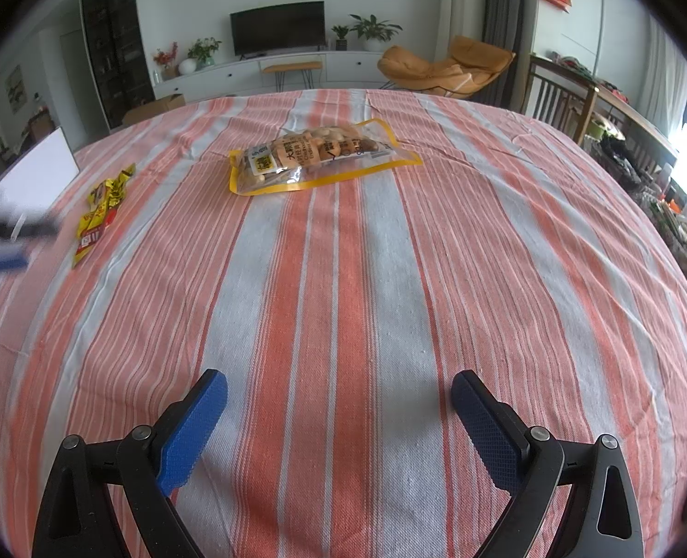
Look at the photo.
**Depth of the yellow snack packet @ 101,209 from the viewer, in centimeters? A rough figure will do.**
Its depth is about 19 centimeters.

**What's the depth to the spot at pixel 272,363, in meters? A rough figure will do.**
0.12 meters from the camera.

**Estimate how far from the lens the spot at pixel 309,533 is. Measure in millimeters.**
Depth: 75 millimeters.

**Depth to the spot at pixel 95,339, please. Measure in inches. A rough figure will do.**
I'd say 5 inches.

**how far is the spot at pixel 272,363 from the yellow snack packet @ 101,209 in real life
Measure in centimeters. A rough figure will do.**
About 22 centimeters, straight-line.

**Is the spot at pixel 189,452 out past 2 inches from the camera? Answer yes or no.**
Yes.

